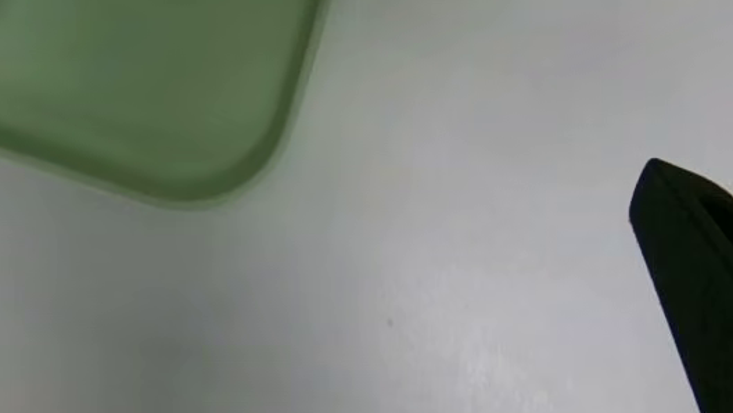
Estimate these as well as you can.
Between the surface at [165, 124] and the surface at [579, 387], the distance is 0.155 m.
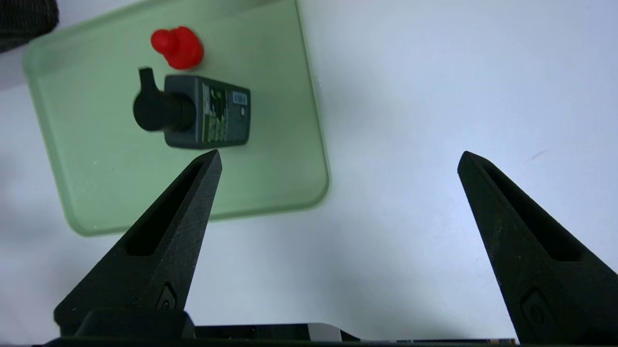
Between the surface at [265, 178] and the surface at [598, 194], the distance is 0.329 m.
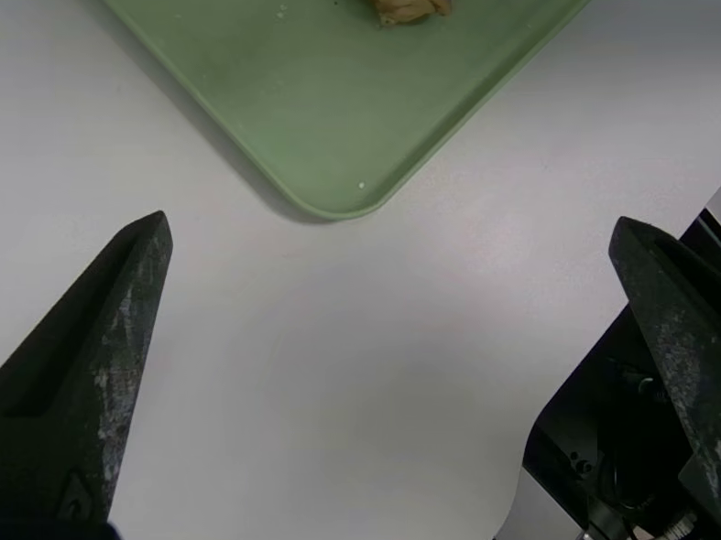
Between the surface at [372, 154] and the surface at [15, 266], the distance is 0.169 m.
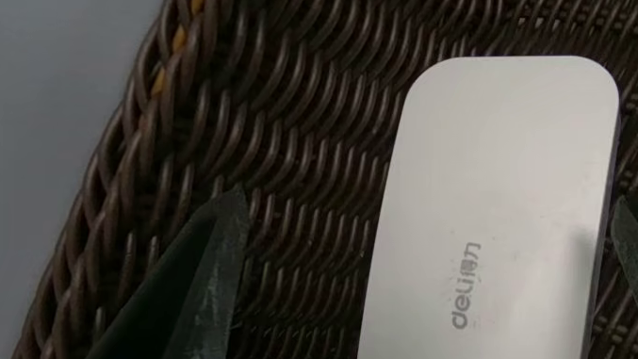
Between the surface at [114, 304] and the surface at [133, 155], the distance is 0.037 m.
